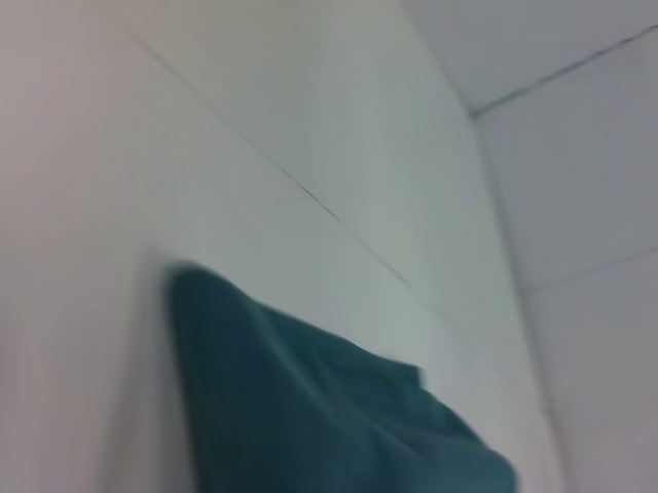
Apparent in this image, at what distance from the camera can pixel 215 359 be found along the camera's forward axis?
26.5cm

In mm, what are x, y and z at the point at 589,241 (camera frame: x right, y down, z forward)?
(409, -13, 966)

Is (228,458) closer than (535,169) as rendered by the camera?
Yes

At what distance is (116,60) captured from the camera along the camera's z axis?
308 mm

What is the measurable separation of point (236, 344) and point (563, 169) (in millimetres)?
905

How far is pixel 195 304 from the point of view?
0.884 feet

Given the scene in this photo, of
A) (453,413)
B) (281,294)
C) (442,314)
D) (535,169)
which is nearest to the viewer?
(281,294)

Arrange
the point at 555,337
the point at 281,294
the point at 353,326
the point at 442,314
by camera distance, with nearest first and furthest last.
1. the point at 281,294
2. the point at 353,326
3. the point at 442,314
4. the point at 555,337

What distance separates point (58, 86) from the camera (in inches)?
10.50

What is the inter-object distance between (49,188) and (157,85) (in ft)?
0.361

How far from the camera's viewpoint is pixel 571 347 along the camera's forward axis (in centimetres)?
90.8

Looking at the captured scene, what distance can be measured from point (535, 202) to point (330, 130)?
0.637 meters

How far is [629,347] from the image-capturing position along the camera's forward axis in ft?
2.836

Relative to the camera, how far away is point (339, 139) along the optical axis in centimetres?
52.1

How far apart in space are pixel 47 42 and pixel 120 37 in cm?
5.2

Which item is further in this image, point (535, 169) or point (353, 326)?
point (535, 169)

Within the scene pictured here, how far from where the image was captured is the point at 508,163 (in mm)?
1104

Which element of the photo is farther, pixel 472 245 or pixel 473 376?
pixel 472 245

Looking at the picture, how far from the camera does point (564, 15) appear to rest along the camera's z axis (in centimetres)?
101.4

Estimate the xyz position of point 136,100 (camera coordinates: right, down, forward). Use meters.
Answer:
(-0.091, -0.074, 0.308)

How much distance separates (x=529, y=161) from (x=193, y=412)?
94.6 centimetres

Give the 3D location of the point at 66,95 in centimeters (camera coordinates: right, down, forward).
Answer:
(-10.9, -6.6, 26.9)

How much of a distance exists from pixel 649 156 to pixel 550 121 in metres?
0.179
